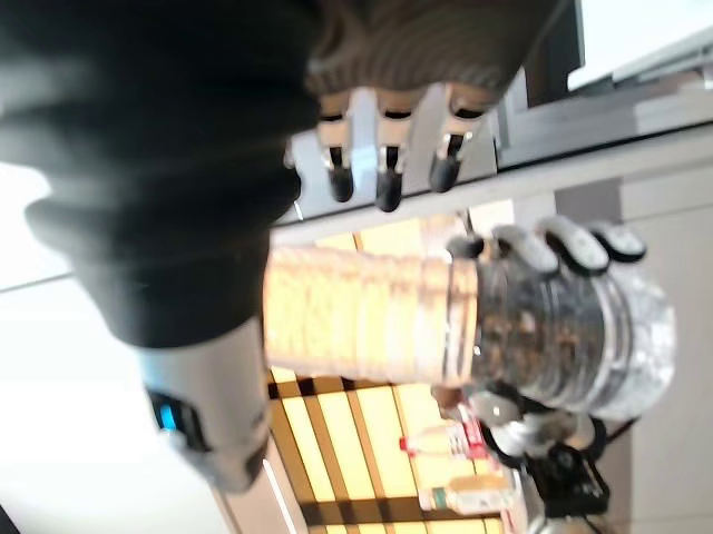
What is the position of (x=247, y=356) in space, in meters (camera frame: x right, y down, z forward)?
(-0.019, 0.015, 0.073)

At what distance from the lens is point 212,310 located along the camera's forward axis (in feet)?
0.206

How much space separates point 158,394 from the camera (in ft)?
0.233

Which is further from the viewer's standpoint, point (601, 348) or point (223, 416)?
point (601, 348)

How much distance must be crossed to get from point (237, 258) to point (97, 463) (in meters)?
1.115

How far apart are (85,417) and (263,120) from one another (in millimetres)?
1053

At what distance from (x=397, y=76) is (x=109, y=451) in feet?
3.557

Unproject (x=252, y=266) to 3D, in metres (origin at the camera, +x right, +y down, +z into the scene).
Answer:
(-0.016, -0.003, 0.066)

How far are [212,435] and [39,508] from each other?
1335 millimetres

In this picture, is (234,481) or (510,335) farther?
(510,335)

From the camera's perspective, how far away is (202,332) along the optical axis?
0.064 meters

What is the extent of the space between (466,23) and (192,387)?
0.088 metres

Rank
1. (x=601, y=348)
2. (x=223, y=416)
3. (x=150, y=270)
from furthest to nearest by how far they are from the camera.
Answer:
(x=601, y=348)
(x=223, y=416)
(x=150, y=270)

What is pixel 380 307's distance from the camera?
0.163 m

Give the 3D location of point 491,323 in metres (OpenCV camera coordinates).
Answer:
(0.068, 0.018, 0.158)

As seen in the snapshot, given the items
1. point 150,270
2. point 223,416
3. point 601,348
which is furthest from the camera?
point 601,348

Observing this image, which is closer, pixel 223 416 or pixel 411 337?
pixel 223 416

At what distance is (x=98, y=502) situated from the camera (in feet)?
3.056

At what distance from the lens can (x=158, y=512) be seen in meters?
0.924

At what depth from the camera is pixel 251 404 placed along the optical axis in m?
0.082

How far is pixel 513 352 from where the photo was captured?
158 millimetres

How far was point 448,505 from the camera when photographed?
0.809 m

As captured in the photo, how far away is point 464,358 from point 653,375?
0.265 feet
